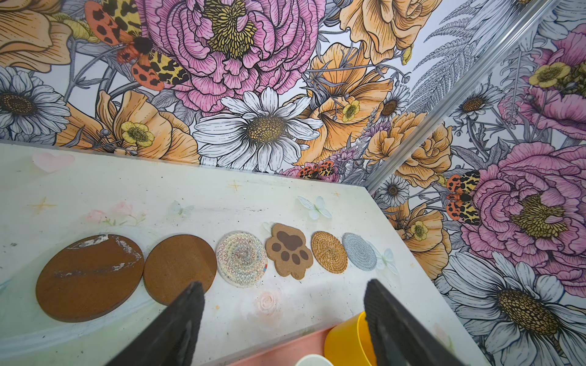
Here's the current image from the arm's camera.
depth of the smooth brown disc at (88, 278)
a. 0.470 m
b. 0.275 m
b.

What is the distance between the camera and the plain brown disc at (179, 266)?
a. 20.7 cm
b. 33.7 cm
b.

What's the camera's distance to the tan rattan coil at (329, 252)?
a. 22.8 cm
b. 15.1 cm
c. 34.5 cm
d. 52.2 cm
d.

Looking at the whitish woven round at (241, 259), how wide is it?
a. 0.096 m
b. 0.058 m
a.

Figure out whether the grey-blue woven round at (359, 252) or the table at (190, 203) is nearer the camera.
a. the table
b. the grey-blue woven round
a.

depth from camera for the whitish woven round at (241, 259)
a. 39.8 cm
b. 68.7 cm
a.

